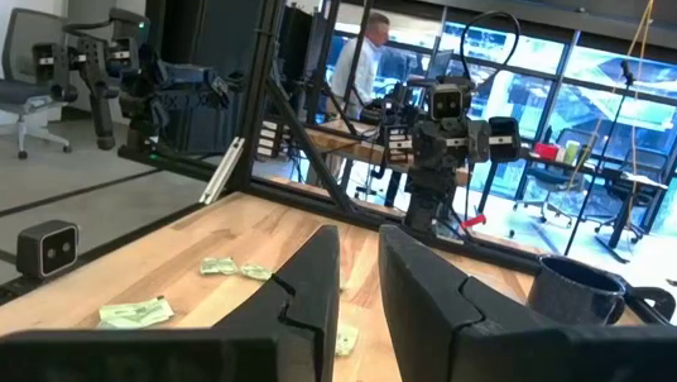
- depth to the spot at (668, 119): 373.3 centimetres
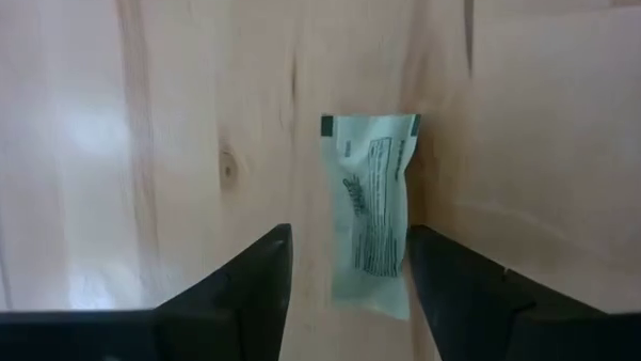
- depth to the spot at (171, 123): 13.5 centimetres
